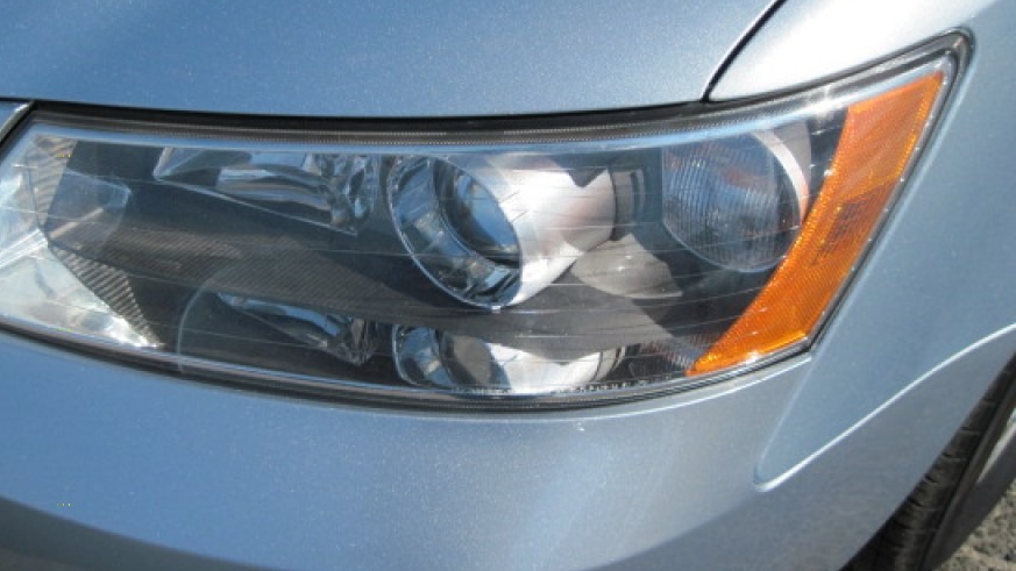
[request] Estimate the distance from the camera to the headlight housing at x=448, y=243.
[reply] Maybe 1084mm.
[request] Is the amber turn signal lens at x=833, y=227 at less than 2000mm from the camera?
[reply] yes
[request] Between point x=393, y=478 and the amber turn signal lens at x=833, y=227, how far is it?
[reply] Straight line: 276mm.
